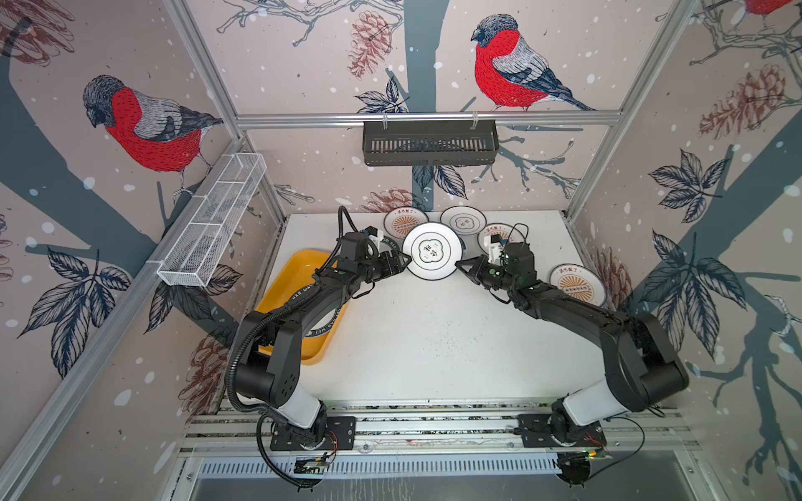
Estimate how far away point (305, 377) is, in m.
0.830
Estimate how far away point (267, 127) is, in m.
0.972
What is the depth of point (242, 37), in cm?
78.3
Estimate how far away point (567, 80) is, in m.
0.881
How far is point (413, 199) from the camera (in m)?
1.222
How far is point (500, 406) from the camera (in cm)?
80.5
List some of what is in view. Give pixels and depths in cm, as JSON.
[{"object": "aluminium frame crossbar", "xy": [397, 119], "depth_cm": 93.8}, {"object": "white mesh wire shelf", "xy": [233, 182], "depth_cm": 89.3}, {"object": "black hanging wire basket", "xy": [405, 145], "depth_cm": 106.8}]
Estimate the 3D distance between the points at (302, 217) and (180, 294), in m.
0.554
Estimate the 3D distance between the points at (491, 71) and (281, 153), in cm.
73.3
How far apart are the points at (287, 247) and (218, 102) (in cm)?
51.1
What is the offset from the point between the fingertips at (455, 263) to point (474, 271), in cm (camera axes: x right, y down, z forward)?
3.2, 1.2, -10.2
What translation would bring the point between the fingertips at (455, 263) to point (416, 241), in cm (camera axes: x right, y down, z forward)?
-11.2, -6.3, 3.2
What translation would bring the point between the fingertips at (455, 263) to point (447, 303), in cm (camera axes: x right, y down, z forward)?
-1.0, 13.7, 10.5
